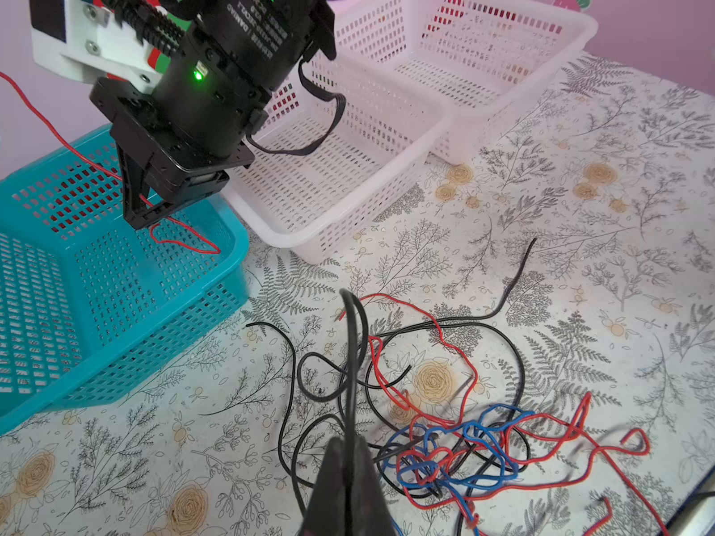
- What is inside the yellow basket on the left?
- The basket on the left is teal, not yellow, and the end of a red wire hangs over it.
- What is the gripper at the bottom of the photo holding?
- It appears to be holding a black cable between its closed fingertips.
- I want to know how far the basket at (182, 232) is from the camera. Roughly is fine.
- 45 centimetres
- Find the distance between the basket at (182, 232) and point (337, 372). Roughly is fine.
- 31 centimetres
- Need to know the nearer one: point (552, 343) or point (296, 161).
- point (552, 343)
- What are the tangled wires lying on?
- A floral-patterned tablecloth
